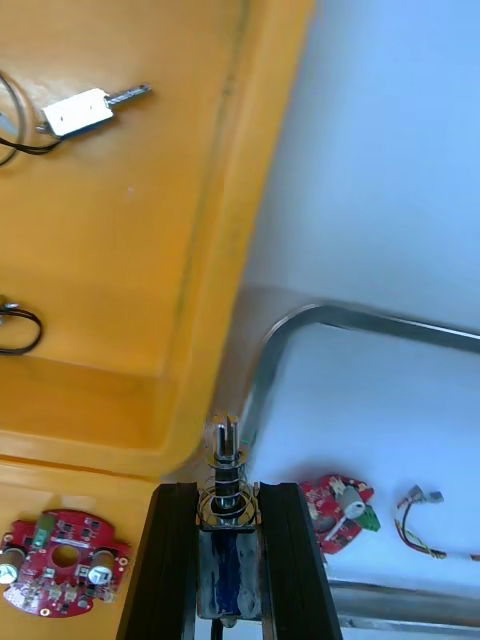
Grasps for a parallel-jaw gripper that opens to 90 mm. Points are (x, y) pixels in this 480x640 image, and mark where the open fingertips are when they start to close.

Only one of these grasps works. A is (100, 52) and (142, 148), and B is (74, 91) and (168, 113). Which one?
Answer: A

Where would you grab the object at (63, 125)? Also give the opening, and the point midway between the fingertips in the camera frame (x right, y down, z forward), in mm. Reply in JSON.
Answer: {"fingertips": [[87, 72], [119, 146]], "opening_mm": 36, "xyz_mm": [-64, -101, 197]}

